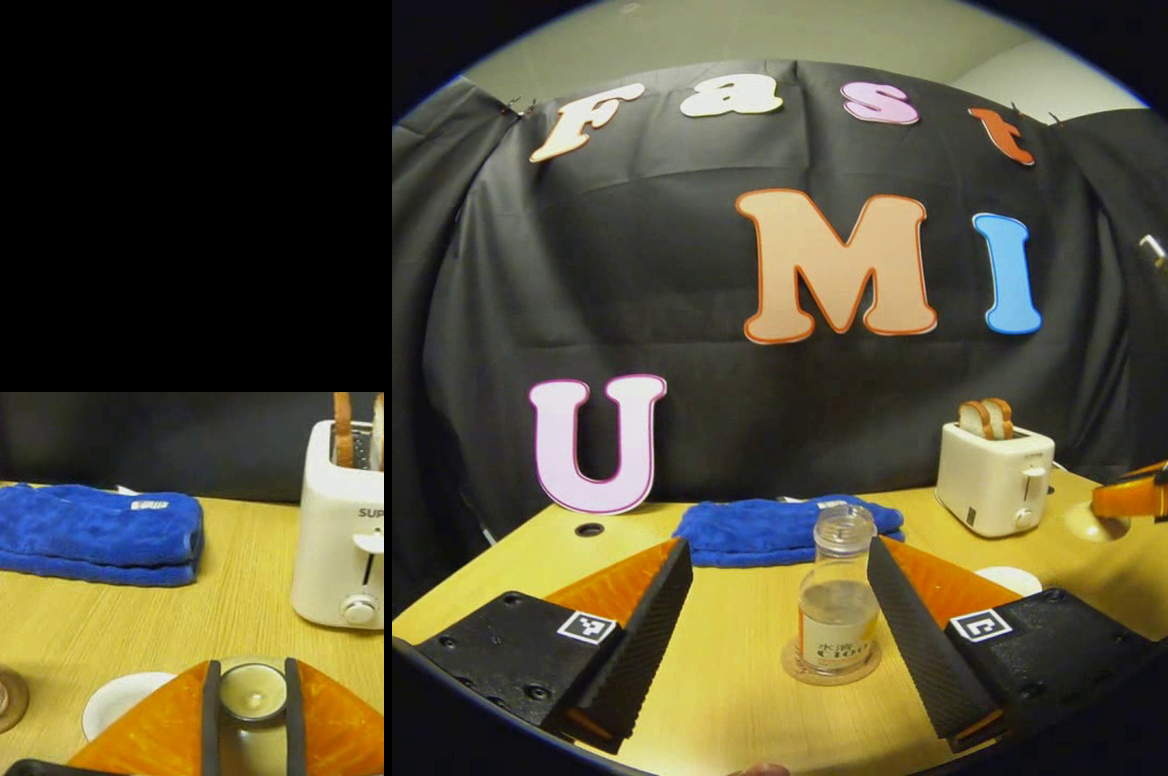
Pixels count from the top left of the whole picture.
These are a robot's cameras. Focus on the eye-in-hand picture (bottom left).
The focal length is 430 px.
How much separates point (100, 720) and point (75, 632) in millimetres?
165

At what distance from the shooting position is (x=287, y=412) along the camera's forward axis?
503mm

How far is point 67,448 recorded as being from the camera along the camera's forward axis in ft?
2.087

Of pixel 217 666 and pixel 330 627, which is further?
pixel 330 627

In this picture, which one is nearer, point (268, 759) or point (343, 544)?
point (268, 759)

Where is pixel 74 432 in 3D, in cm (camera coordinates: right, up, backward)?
(-19.7, 26.3, -61.2)

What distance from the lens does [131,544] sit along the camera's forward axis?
18.66 inches

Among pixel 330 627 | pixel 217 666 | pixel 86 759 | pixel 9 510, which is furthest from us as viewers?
pixel 9 510

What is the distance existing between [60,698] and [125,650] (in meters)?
0.085

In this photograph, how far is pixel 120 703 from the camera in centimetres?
28.6

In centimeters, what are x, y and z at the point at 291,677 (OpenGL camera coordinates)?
(3.2, -3.7, -13.6)

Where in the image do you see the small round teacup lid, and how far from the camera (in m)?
(252, 692), 0.140 m

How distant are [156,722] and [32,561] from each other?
425 mm

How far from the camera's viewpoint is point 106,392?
0.549 m

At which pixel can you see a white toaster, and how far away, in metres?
(368,529), 0.305 metres

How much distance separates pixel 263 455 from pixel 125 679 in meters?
0.413

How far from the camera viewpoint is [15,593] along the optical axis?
47.0 centimetres

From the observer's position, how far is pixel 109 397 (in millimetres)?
555

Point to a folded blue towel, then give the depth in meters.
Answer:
(81, 533), 0.508 meters

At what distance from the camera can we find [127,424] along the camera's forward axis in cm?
58.1

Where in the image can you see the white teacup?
(126,701)
